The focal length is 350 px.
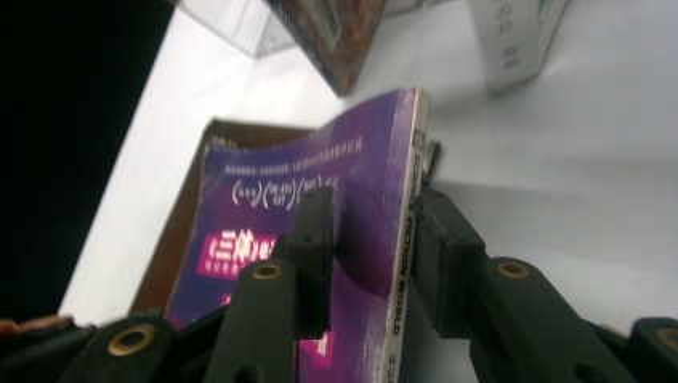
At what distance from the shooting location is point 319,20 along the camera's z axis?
0.150m

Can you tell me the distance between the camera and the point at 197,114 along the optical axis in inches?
12.72

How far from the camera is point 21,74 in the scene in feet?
2.933

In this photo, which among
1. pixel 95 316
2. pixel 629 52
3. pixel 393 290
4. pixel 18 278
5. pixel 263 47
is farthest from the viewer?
pixel 18 278

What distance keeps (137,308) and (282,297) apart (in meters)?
0.261

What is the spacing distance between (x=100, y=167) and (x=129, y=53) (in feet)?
1.144

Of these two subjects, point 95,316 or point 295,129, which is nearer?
point 295,129

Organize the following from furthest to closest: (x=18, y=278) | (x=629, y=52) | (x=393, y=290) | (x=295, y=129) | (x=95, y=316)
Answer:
(x=18, y=278) → (x=95, y=316) → (x=295, y=129) → (x=629, y=52) → (x=393, y=290)

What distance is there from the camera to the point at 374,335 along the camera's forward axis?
0.275 feet

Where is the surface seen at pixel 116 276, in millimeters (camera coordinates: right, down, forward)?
(-214, 82, 333)

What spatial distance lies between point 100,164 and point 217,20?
0.973 meters

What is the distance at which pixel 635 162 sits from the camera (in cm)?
9.8

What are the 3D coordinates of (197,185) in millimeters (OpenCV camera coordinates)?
(-107, -5, 265)

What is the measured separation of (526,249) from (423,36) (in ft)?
0.363

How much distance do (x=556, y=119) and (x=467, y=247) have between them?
0.248ft

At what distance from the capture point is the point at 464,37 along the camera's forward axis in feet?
0.495

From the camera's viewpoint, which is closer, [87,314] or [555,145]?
[555,145]

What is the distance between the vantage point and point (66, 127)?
95.6 centimetres

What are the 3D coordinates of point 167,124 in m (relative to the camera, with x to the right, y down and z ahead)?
(-0.183, -0.072, 0.370)

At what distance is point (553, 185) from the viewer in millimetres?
110

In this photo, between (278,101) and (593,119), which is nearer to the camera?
(593,119)

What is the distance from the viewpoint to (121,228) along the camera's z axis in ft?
1.205

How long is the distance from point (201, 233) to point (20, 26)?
108.9cm
